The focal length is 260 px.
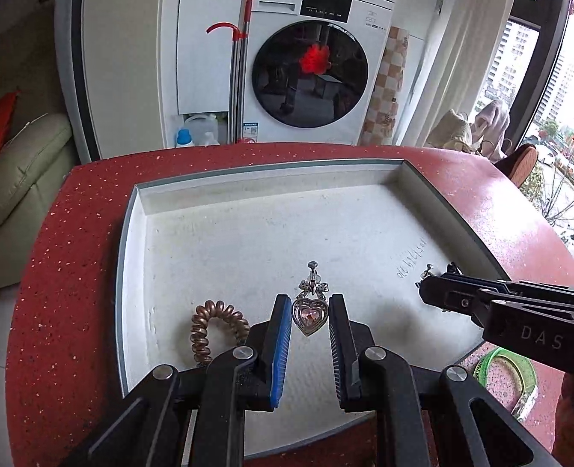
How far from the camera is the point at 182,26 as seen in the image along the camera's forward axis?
0.704m

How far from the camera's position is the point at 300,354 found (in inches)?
6.00

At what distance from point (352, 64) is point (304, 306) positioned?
111.7 centimetres

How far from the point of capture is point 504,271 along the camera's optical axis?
0.172 meters

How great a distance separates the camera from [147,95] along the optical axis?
24.82 inches

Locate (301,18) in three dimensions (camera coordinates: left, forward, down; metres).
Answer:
(-0.034, 0.747, -0.801)

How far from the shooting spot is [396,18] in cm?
86.8

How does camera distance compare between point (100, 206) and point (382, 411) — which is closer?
point (382, 411)

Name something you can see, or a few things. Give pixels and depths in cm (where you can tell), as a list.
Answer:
- coil tie (218,327)
- tray (265,216): 23.4 cm

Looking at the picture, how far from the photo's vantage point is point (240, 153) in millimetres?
314

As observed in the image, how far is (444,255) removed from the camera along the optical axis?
0.726ft

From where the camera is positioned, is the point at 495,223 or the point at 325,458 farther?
the point at 495,223

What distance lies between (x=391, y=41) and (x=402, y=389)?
1.304m

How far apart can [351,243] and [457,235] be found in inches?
4.37

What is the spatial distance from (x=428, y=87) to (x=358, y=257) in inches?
44.25

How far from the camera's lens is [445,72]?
0.816 m

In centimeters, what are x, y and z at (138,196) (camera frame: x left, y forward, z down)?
(12.7, 19.8, -3.1)

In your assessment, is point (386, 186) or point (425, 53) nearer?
point (386, 186)
